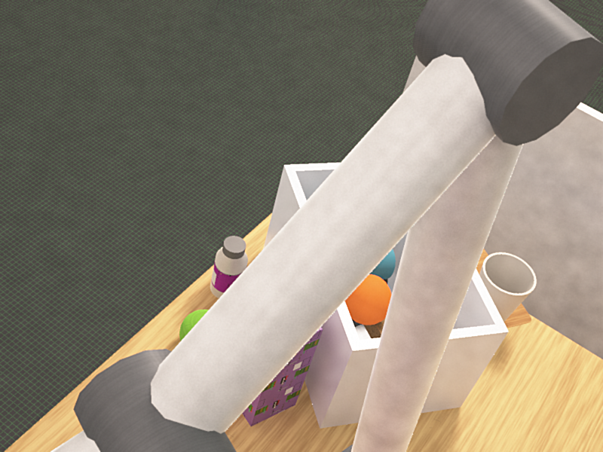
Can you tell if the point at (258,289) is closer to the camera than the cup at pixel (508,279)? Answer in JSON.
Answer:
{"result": true}
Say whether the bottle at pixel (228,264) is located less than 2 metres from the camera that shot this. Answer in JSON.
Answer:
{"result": true}
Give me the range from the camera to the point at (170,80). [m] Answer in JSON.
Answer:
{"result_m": 2.9}
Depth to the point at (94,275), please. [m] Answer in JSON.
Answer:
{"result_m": 2.2}
